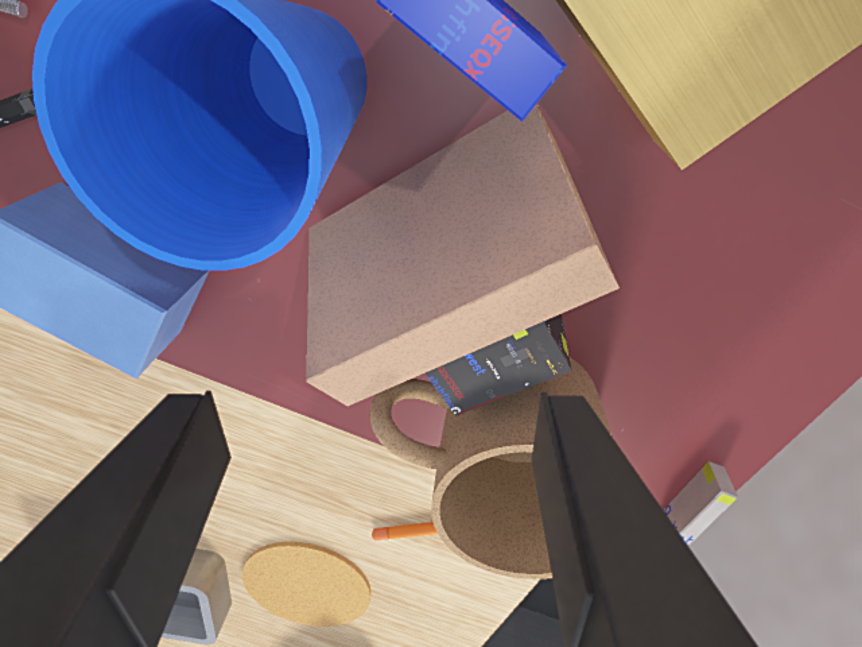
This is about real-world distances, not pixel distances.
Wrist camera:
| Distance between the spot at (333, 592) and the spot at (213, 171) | 334 millimetres |
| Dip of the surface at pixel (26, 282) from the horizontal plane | 0° |
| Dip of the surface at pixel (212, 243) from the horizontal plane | 84° |
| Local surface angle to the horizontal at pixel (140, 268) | 90° |
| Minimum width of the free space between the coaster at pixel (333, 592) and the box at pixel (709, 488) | 208 millimetres |
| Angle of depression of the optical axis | 58° |
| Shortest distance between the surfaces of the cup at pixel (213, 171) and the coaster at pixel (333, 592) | 277 millimetres |
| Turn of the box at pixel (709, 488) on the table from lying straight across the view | 70° |
